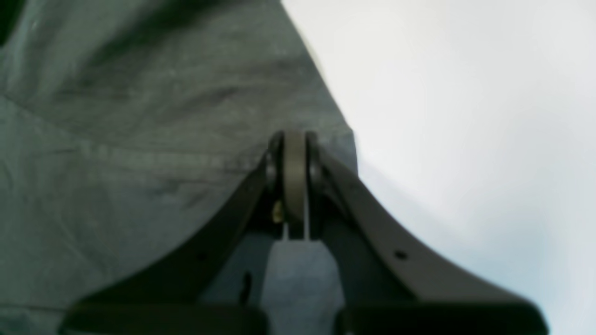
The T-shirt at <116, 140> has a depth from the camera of 11.8 centimeters.
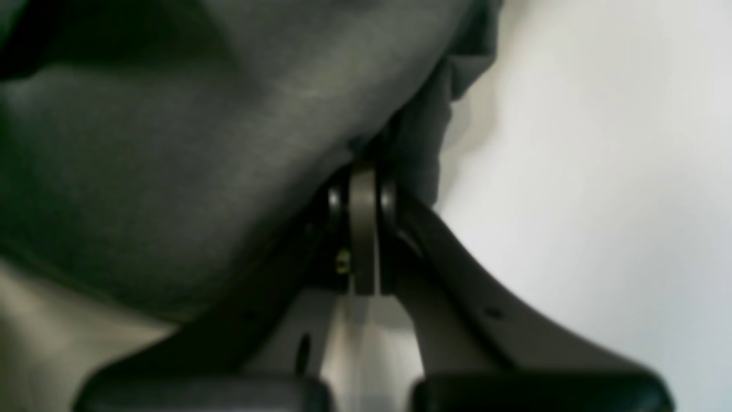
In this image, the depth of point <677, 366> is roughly 13.8 centimeters.
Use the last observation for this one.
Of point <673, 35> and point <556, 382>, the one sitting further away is point <673, 35>.
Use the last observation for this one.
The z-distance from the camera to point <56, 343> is 10.8 centimeters.
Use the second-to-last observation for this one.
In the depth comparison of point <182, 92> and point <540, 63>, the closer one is point <182, 92>.
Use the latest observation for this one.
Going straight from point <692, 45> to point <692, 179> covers 5.7 centimeters.
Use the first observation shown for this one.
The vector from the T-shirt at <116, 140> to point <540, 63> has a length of 22.8 centimeters.
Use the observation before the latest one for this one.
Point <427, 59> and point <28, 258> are 22.8 centimeters apart.
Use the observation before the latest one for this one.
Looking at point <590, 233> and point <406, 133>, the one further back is point <590, 233>.
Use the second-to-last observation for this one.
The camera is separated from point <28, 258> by 12.5 centimeters.
